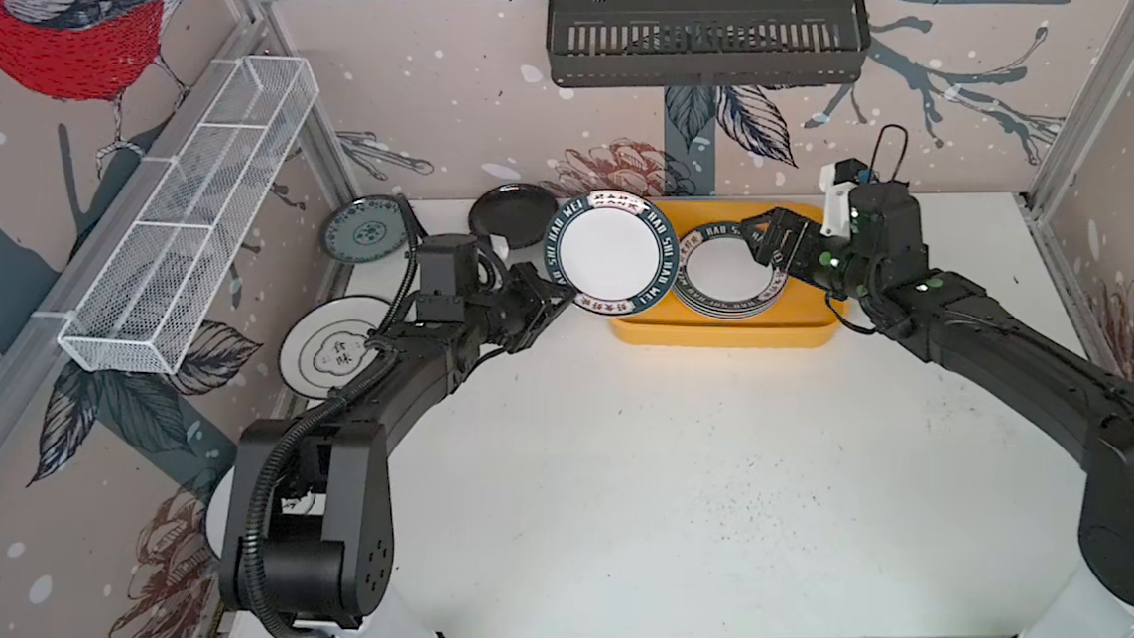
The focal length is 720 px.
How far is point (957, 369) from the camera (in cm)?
61.8
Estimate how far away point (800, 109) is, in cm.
113.9
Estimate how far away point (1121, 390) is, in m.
0.506
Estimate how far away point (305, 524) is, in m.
0.488
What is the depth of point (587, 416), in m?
0.977
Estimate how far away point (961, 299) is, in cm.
64.5
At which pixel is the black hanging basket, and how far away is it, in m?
(644, 39), 1.067 m
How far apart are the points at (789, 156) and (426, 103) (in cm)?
59.1
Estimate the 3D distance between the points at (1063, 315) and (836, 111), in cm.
46.0
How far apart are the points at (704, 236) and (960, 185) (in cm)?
47.1
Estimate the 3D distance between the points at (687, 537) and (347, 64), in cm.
82.2
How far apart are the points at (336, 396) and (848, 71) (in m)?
0.712
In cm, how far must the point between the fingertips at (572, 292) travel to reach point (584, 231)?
9.0
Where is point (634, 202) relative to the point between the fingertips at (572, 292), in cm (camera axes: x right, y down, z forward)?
7.6, -11.9, 5.8
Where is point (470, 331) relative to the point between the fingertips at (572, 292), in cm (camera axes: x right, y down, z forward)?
-7.9, 3.3, -19.6
